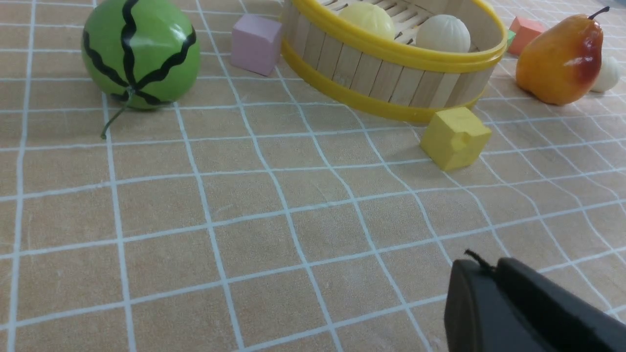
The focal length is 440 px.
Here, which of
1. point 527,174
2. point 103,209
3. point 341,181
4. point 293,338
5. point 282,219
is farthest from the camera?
point 527,174

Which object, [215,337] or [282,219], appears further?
[282,219]

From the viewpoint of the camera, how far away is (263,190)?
0.28 meters

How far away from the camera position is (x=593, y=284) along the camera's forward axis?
29.6cm

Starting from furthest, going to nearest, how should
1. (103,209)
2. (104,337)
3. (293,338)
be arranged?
1. (103,209)
2. (293,338)
3. (104,337)

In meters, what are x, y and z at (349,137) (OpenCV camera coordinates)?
(0.027, -0.034, 0.346)

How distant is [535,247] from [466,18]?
0.911ft

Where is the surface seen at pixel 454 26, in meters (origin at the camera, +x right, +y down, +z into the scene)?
(0.127, -0.143, 0.407)

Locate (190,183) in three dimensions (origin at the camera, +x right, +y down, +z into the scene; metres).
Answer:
(-0.077, 0.001, 0.272)

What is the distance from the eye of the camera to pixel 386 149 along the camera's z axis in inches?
13.62

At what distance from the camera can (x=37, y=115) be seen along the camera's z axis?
28.1 cm

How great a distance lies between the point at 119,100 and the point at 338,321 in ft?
0.70

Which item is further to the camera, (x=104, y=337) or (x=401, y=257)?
(x=401, y=257)

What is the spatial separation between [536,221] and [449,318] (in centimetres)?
24.6

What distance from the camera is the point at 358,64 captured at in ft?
1.16

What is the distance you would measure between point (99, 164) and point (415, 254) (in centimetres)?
20.0

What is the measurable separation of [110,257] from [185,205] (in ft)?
0.16

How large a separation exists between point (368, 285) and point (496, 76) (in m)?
0.35

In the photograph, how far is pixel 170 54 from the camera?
274 mm

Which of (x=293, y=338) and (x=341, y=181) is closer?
(x=293, y=338)

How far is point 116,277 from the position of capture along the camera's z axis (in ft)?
0.72

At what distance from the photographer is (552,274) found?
293 mm

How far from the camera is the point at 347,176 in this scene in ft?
1.02
